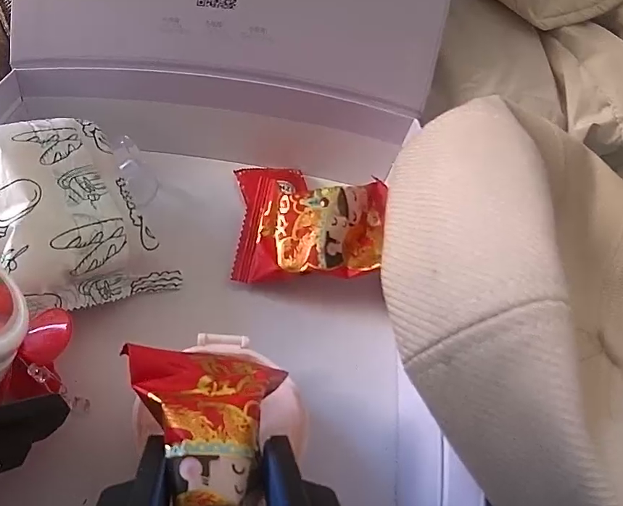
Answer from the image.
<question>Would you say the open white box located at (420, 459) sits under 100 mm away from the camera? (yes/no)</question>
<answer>No.</answer>
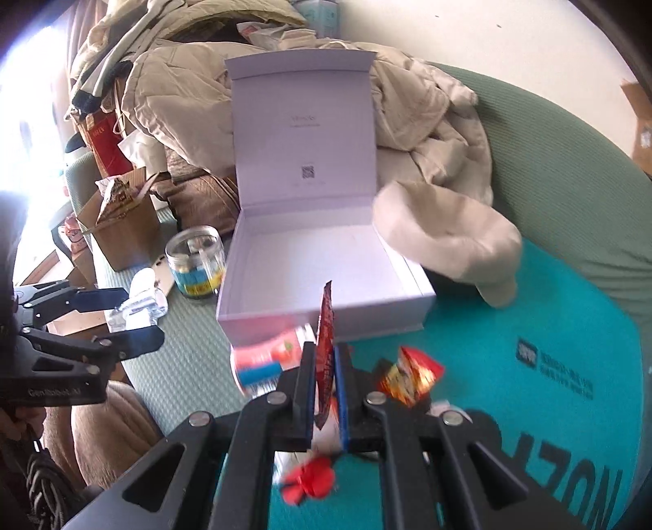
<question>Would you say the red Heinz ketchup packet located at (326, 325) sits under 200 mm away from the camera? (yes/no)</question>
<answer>Yes.</answer>
